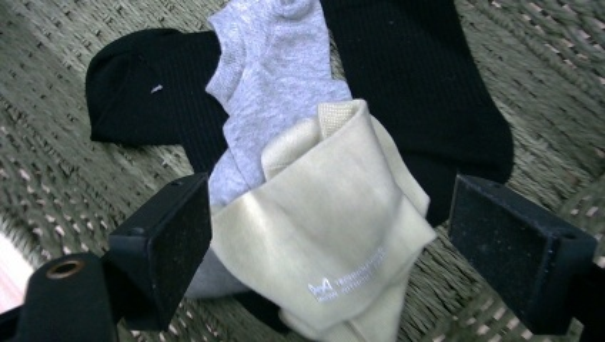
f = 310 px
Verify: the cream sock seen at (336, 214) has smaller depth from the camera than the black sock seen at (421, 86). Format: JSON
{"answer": true}
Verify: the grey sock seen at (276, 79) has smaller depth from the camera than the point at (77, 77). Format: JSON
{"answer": true}
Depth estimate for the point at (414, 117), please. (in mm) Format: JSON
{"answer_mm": 175}
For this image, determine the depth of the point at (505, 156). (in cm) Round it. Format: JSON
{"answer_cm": 17}
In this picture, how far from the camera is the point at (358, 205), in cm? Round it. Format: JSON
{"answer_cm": 15}
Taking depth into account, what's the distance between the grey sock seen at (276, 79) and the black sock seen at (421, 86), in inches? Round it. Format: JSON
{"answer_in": 3}
